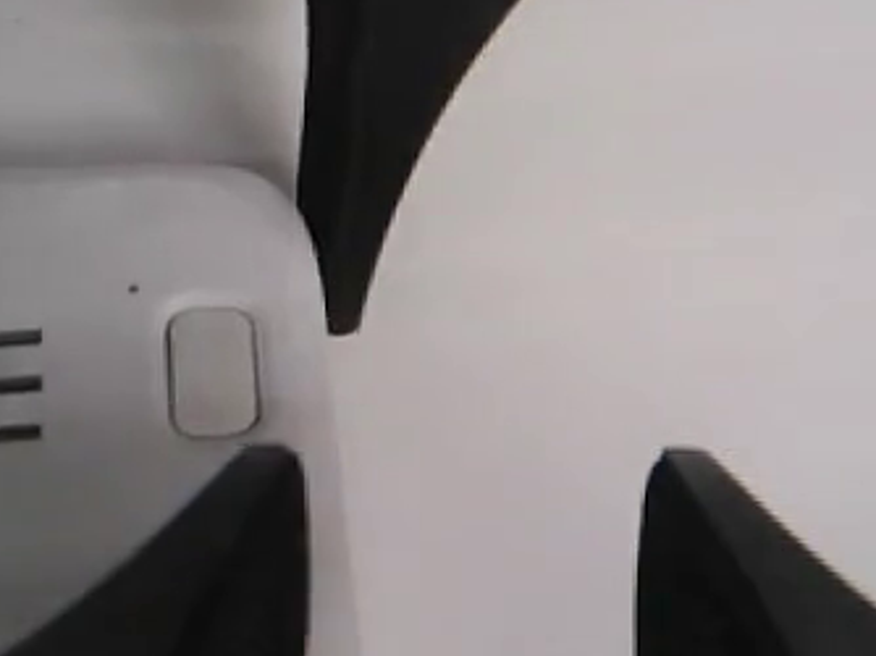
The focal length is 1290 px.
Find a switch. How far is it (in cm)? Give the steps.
Location: (213, 402)
Endpoints: (210, 309), (217, 438)
Size in pixels = √((217 − 210)² + (438 − 309)²) = 129 px
Real size ≈ 1.8 cm
Depth = focal length × real size ÷ size in pixels = 1290 × 1.8 ÷ 129 = 18.0 cm
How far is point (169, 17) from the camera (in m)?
0.226
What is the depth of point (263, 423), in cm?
17.1
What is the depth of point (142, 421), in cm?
16.7
